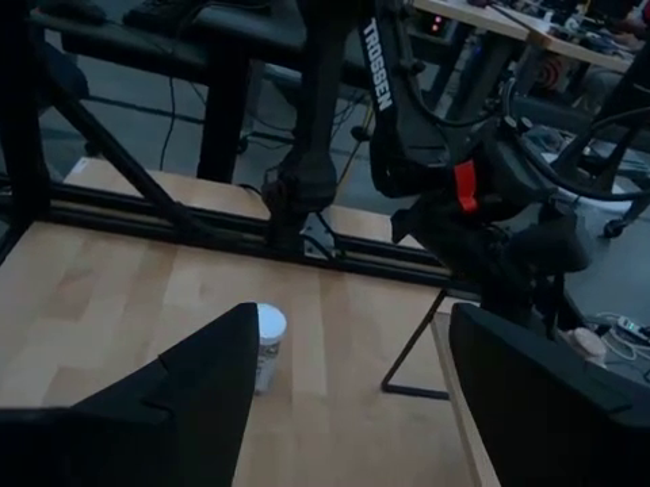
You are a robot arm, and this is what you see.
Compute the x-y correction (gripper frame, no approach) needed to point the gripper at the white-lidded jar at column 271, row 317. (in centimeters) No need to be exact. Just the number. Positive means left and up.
[+5, -17]

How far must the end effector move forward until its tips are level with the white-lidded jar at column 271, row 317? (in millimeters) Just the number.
306

